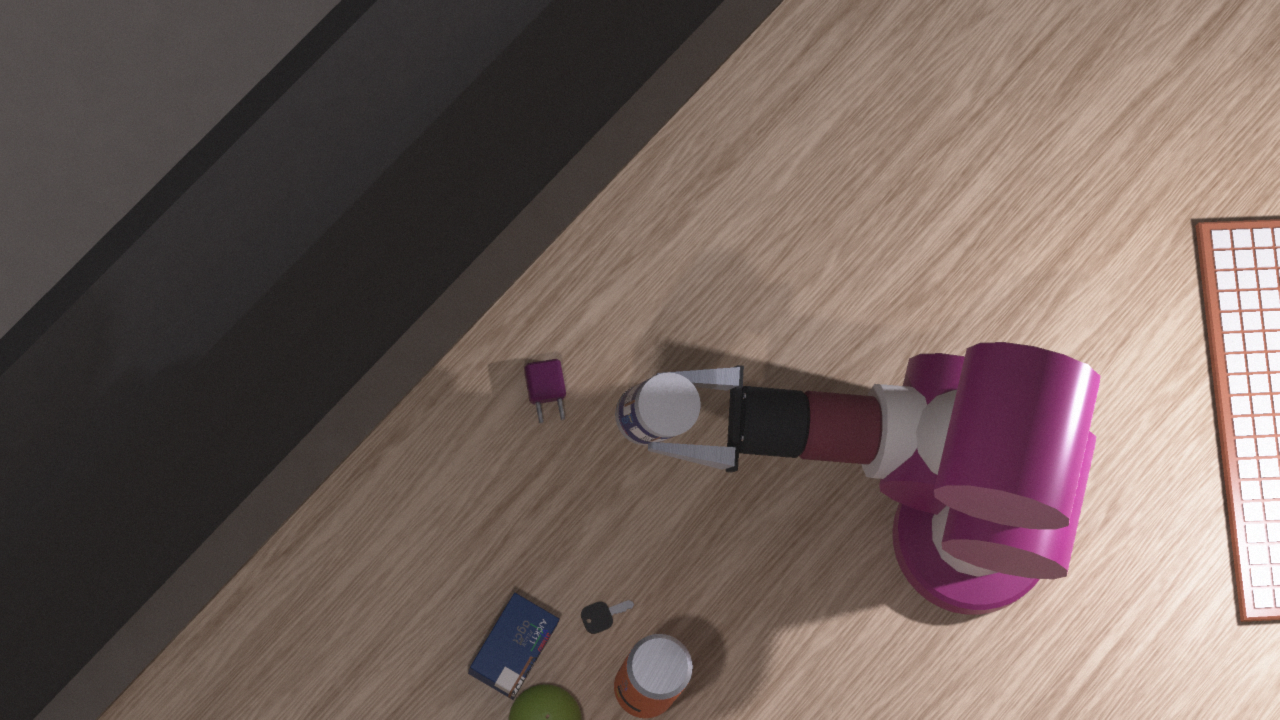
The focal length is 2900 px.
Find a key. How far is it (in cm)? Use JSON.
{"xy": [602, 615], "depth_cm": 246.2}
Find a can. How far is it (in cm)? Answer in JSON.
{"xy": [652, 676], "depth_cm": 232.2}
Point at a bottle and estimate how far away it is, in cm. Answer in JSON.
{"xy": [657, 409], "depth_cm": 230.0}
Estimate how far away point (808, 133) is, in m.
2.587
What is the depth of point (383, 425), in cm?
248.8
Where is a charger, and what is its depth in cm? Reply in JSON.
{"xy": [545, 385], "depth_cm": 249.0}
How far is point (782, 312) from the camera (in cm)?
254.5
